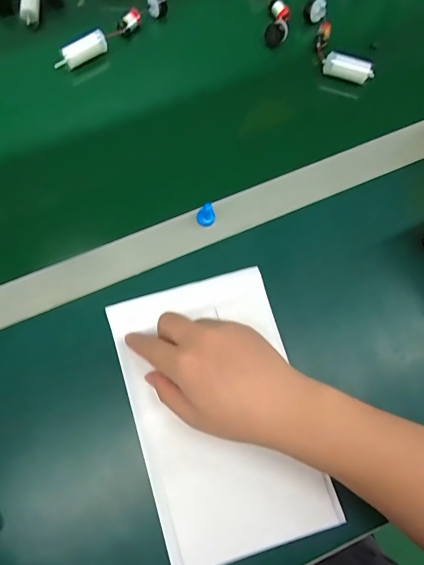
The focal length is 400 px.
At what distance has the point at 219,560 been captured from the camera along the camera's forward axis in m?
0.305

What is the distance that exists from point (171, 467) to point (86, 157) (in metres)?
0.467

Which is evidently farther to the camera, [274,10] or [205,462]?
[274,10]

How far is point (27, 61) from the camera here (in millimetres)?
534

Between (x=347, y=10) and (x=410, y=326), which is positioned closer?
(x=410, y=326)

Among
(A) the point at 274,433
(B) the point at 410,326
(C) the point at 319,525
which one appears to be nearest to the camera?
(A) the point at 274,433

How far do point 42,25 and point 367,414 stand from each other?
56.5 cm

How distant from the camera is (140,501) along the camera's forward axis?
0.317 metres

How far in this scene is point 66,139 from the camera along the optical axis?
58.4 centimetres

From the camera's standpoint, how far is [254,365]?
286 mm

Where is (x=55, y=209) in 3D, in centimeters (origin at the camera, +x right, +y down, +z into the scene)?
(-23.9, -11.0, 59.9)

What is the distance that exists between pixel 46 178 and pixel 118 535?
485 mm

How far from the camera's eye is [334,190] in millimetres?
412

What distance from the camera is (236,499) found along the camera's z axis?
32.5 cm

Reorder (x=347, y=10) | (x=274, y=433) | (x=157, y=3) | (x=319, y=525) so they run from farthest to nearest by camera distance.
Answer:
1. (x=347, y=10)
2. (x=157, y=3)
3. (x=319, y=525)
4. (x=274, y=433)

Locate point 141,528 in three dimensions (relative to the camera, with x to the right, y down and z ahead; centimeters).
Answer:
(-5.9, 20.6, 31.0)

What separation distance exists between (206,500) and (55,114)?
21.00 inches

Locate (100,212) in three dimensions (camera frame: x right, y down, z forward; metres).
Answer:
(-0.177, -0.108, 0.628)

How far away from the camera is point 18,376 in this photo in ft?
1.151

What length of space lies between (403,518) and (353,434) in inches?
3.28

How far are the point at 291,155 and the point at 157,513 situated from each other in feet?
1.672

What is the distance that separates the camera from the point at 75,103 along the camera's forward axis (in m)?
0.573
